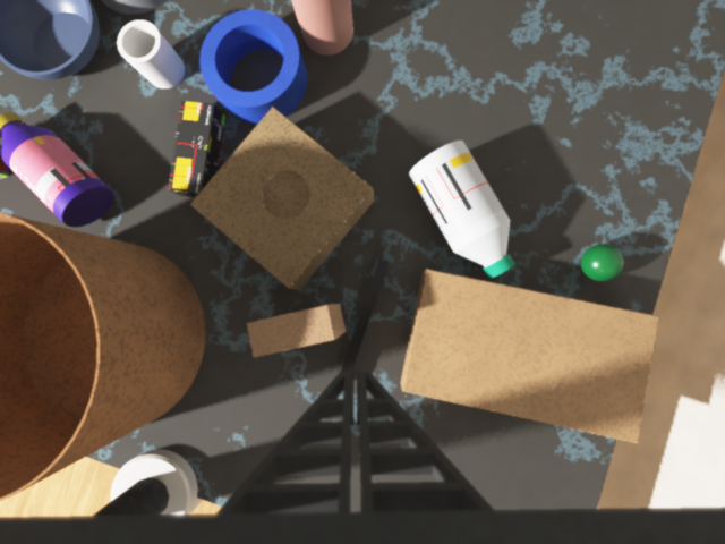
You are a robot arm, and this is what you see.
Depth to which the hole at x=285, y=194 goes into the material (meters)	0.007 m
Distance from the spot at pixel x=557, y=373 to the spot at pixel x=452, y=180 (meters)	0.219 m
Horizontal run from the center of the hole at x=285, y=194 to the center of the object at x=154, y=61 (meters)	0.232 m
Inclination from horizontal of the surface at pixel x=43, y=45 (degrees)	0°
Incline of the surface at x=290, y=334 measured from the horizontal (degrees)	0°
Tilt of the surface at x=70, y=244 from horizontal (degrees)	89°
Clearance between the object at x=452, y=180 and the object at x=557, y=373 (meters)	0.005 m
